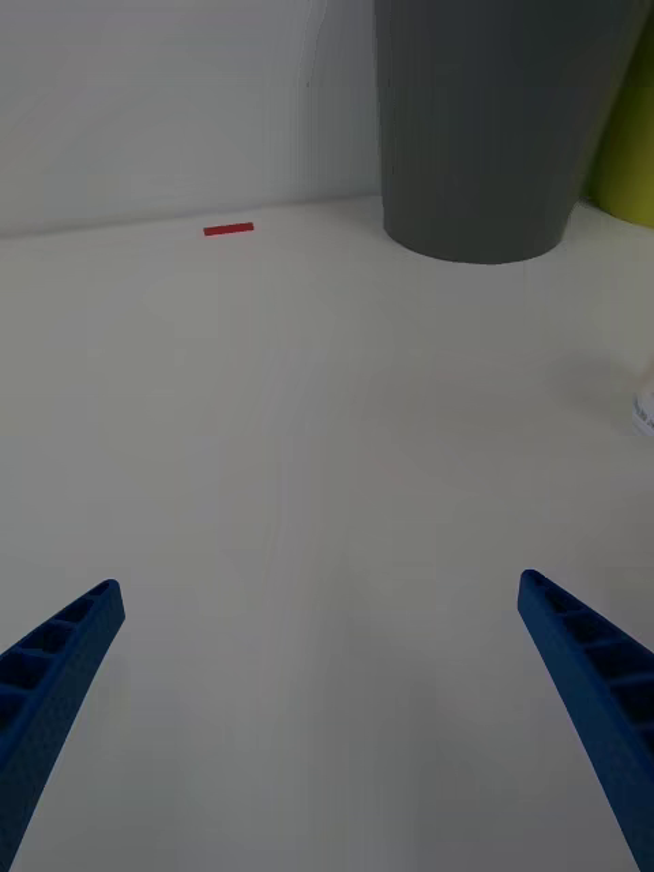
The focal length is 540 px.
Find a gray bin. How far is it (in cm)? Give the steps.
Position in the image: (483, 131)
Opposite edges: (380, 131), (601, 131)
Apparent size = 601 - 380 = 221 px
Real size ~ 15.9 cm
Depth = focal length * real size / apparent size = 540 * 15.9 / 221 = 38.9 cm
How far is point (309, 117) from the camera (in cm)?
48.2
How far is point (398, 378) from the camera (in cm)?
32.0
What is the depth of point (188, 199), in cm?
50.4
